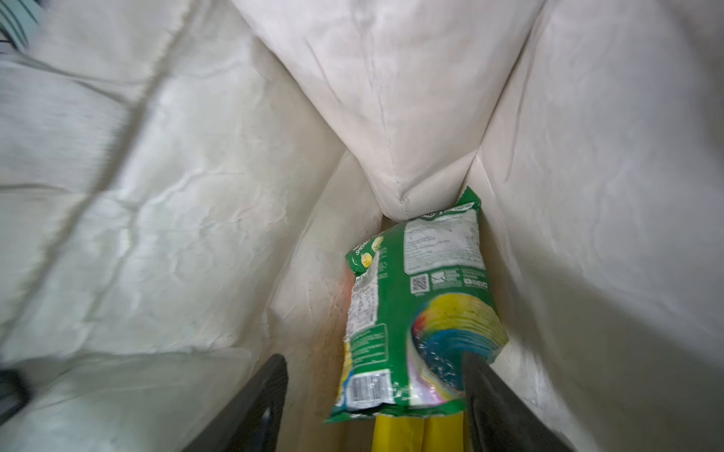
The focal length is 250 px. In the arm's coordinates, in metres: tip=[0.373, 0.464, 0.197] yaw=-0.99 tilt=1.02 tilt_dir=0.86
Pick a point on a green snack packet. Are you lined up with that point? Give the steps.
Green snack packet: pixel (415, 313)
Where the gripper would land, going straight down: (418, 367)
Error right in the image ≈ 0.001 m
Error up in the image ≈ 0.029 m
Image right, in the arm's axes = (cos(yaw), sin(yaw)) = (cos(-0.99), sin(-0.99)) = (0.549, -0.836)
Image up, in the arm's axes = (-sin(yaw), cos(yaw)) = (0.836, 0.549)
Move = error right × image right + error up × image up = 0.001 × (0.549, -0.836) + 0.029 × (0.836, 0.549) = (0.025, 0.015) m
Goal = tip + move = (0.373, 0.464) + (0.025, 0.015) = (0.398, 0.479) m
Distance to move = √(0.025² + 0.015²) = 0.029 m
Lined up (within 0.02 m)? 0.029 ≥ 0.02, so no
